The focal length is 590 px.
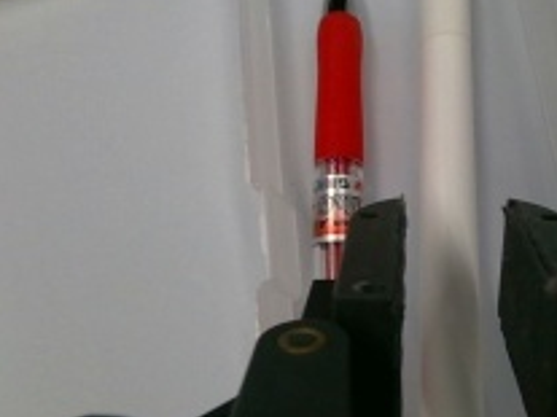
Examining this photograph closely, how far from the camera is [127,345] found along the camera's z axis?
0.485ft

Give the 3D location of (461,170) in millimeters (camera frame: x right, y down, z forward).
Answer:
(42, -9, 128)

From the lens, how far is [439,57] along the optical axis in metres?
0.137

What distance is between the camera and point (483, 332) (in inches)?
4.40

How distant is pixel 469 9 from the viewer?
14.2 centimetres

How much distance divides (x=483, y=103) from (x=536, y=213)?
58mm

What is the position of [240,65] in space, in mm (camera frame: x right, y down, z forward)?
(-9, -38, 160)

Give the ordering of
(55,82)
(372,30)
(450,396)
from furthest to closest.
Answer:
(55,82) > (372,30) > (450,396)

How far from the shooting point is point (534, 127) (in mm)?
134

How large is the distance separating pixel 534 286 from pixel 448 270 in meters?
0.042

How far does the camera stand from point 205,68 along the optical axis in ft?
0.535

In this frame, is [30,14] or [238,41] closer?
[238,41]

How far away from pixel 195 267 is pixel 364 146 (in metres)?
0.051

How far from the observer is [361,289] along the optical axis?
7.4 cm

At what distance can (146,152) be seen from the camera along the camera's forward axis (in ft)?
0.528

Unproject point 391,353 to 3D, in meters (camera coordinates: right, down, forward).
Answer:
(0.014, 0.018, 0.072)

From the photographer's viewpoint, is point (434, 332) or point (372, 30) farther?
point (372, 30)

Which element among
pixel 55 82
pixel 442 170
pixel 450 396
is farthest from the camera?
pixel 55 82

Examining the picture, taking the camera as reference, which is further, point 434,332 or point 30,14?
point 30,14

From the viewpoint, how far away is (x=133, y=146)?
0.533 ft

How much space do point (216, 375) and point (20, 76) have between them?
0.332ft

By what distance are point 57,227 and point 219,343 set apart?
2.09 inches

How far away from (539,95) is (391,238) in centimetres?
7.6
